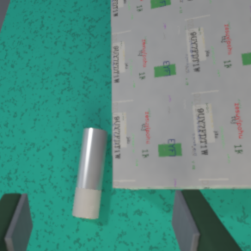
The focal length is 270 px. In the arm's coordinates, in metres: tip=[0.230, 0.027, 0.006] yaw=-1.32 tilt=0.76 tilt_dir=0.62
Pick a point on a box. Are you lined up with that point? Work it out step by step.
Box: pixel (216, 75)
Where the gripper would land if it went straight down: (138, 203)
Offset right in the picture ≈ 0.063 m
Offset up in the picture ≈ 0.076 m
Picture right, in the arm's axes = (cos(yaw), sin(yaw)) = (cos(-1.32), sin(-1.32)) = (0.248, -0.969)
Picture up, in the arm's axes = (-sin(yaw), cos(yaw)) = (0.969, 0.248)
Move = offset right * picture right + offset up * picture up = 0.063 * (0.248, -0.969) + 0.076 * (0.969, 0.248) = (0.089, -0.042) m
Target = tip + move = (0.230, 0.027) + (0.089, -0.042) = (0.319, -0.015) m
Length of the move = sqrt(0.089^2 + (-0.042)^2) = 0.098 m
Lined up (within 0.02 m)? 0.098 >= 0.02, so no
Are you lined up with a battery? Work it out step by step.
Battery: pixel (90, 174)
Where the gripper would land if it went straight down: (138, 203)
Offset right in the picture ≈ -0.032 m
Offset up in the picture ≈ 0.024 m
Picture right, in the arm's axes = (cos(yaw), sin(yaw)) = (cos(-1.32), sin(-1.32)) = (0.248, -0.969)
Picture up, in the arm's axes = (-sin(yaw), cos(yaw)) = (0.969, 0.248)
Move = offset right * picture right + offset up * picture up = -0.032 * (0.248, -0.969) + 0.024 * (0.969, 0.248) = (0.015, 0.037) m
Target = tip + move = (0.230, 0.027) + (0.015, 0.037) = (0.245, 0.064) m
Length of the move = sqrt(0.015^2 + 0.037^2) = 0.040 m
Lined up (within 0.02 m)? 0.040 >= 0.02, so no
